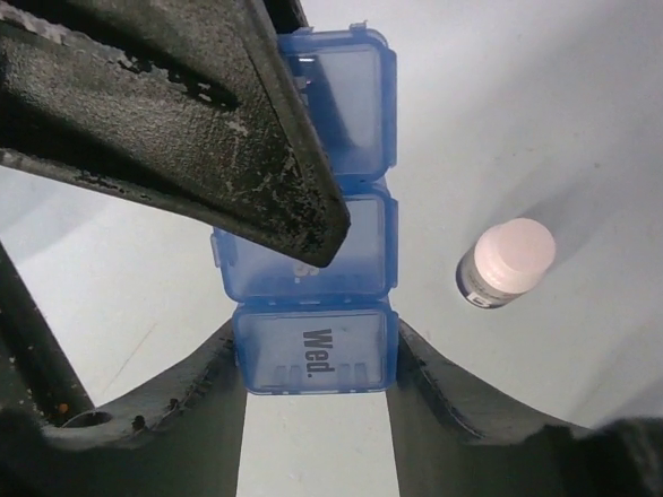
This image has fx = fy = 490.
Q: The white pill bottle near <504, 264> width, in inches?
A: 1.8 inches
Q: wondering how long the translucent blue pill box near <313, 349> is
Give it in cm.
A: 3.9 centimetres
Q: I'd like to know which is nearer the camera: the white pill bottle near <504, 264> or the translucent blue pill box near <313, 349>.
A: The translucent blue pill box
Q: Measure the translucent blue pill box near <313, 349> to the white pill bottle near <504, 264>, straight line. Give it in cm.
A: 22.8 centimetres
